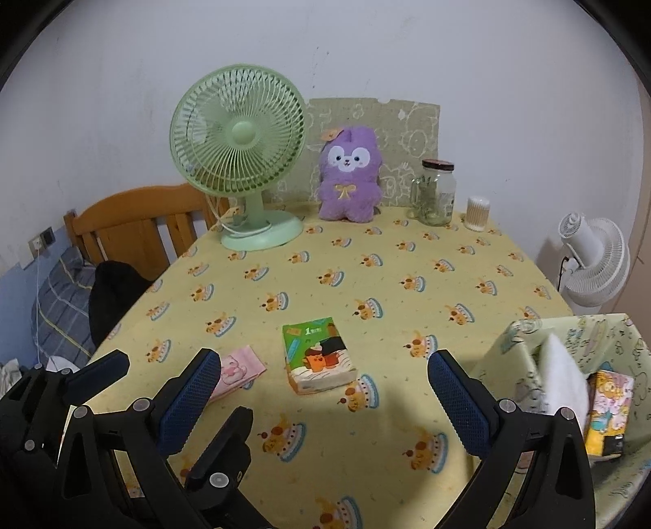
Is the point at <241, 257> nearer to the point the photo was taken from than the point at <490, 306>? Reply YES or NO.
NO
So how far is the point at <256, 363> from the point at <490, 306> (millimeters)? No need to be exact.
approximately 298mm
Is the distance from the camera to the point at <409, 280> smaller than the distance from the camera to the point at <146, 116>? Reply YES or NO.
YES
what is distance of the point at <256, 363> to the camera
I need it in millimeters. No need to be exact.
approximately 231mm
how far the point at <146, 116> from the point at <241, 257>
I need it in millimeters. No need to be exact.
approximately 599mm
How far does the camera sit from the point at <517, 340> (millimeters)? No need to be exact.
approximately 115mm
